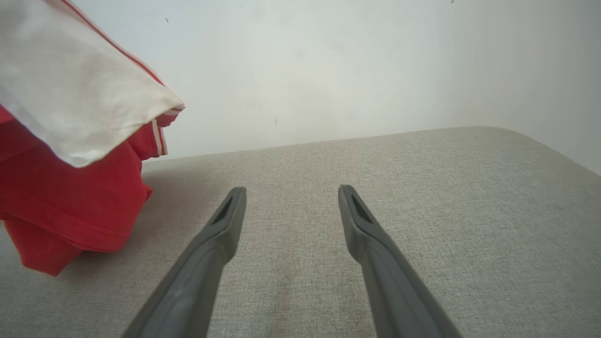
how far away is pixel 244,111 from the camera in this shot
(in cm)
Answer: 53.9 centimeters
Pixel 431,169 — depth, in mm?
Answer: 293 millimeters
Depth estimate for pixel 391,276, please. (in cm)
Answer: 6.7 centimeters
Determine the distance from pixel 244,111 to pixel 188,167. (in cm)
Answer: 22.4 centimeters
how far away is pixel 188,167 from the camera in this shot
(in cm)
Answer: 37.7 centimeters
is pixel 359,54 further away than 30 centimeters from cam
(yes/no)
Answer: yes
